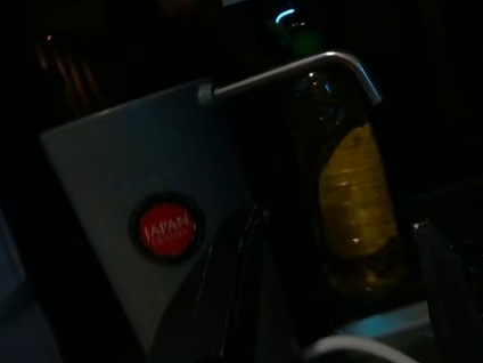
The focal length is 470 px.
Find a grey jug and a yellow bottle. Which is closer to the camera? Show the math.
Grey jug: pixel (141, 211), depth ≈ 30.8 cm
Yellow bottle: pixel (350, 195), depth ≈ 45.2 cm
Depths: 30.8 < 45.2
Closer: grey jug
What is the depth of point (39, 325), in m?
0.413
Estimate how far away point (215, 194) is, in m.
0.327
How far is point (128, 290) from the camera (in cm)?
33.0
